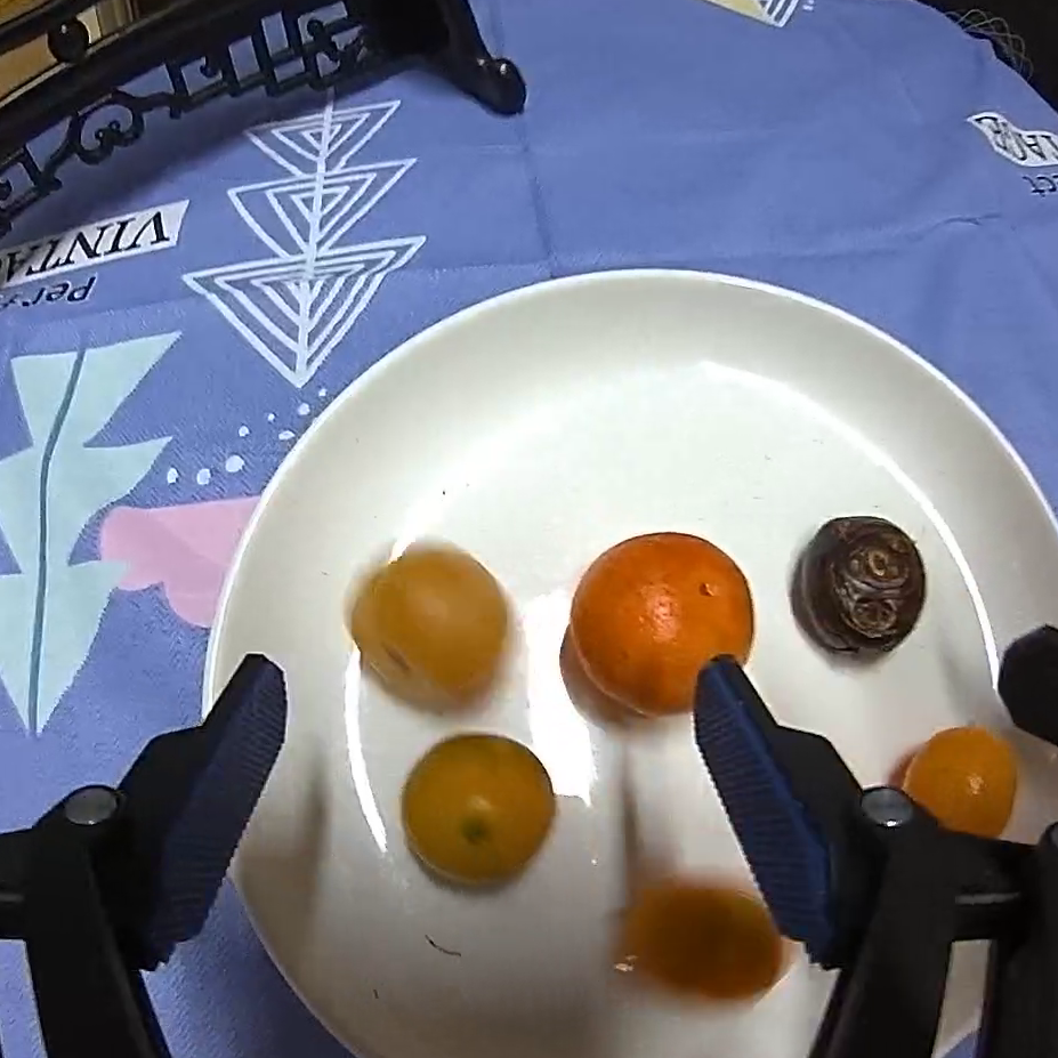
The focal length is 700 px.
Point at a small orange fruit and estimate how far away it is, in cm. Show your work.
Location: (659, 602)
Edge pixels: (590, 680), (729, 557)
Span in pixels = √((729 − 590)² + (680 − 557)²) = 186 px
Physical span ≈ 4.4 cm
Distance = focal length × physical span ÷ span in pixels = 700 × 4.4 ÷ 186 = 16.6 cm
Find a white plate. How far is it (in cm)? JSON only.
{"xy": [557, 421], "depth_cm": 22.0}
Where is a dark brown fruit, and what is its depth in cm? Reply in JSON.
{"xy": [862, 586], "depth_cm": 17.2}
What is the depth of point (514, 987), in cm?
14.6
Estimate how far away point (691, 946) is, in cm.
14.3
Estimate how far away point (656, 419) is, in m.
0.22
